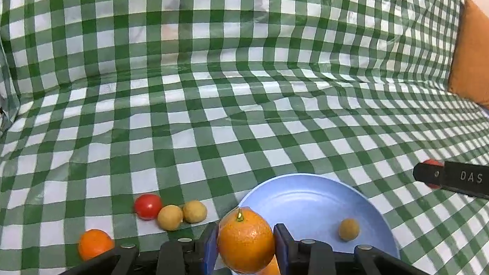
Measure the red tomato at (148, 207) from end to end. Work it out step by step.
Actual size ~ 3.0 cm
Edges: (148, 193), (148, 220)
Size in the image = 220 - 193 = 27 px
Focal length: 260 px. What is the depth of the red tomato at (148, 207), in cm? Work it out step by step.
Distance = focal length * actual size / size in the image = 260 * 3.0 / 27 = 28.9 cm
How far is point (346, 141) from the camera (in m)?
0.432
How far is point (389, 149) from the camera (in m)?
0.441
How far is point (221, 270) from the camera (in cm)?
25.3
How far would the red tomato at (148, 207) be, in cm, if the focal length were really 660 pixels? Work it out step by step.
Distance = focal length * actual size / size in the image = 660 * 3.0 / 27 = 73.3 cm
